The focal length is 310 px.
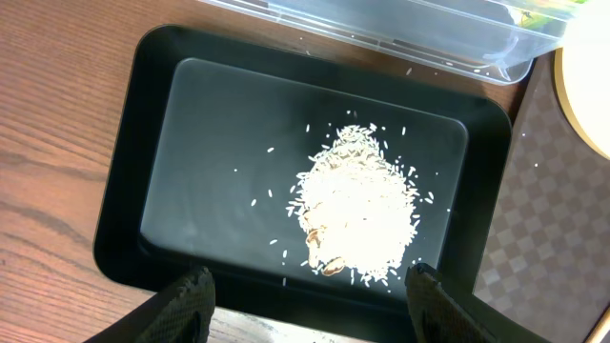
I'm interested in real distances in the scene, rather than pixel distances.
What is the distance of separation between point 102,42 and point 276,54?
0.502ft

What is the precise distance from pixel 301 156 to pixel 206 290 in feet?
0.550

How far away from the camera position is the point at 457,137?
0.831 feet

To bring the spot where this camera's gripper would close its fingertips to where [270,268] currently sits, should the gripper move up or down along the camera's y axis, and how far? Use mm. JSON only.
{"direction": "down", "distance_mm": 46}

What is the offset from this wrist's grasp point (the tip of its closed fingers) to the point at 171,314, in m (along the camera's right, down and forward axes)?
(-0.032, 0.000, -0.022)

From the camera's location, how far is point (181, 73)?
251 mm

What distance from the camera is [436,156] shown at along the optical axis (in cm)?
25.4

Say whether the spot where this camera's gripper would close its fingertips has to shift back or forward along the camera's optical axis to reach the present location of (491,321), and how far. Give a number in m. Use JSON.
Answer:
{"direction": "back", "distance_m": 0.035}

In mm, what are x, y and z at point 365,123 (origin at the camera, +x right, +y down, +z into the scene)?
(47, -40, 252)

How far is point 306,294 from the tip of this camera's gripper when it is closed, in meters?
0.171

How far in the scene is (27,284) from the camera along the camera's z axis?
25.9cm

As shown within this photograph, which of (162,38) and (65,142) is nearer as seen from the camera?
(162,38)

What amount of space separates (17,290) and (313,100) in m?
0.295

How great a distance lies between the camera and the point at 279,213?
254 mm

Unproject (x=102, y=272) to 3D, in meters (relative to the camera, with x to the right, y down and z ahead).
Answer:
(-0.144, 0.070, 0.215)

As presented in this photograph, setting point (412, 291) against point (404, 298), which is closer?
point (412, 291)

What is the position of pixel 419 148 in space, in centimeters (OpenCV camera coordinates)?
(9.2, -2.0, 25.3)

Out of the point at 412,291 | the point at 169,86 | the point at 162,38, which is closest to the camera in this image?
the point at 412,291

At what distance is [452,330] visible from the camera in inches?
2.51

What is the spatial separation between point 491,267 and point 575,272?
0.071 m

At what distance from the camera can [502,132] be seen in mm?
220

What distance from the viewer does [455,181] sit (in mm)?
254

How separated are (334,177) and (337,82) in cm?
7.5

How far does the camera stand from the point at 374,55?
0.829ft

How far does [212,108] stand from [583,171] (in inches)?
12.26

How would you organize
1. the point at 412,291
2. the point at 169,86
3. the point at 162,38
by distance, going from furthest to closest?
1. the point at 169,86
2. the point at 162,38
3. the point at 412,291

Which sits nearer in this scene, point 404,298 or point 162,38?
point 162,38
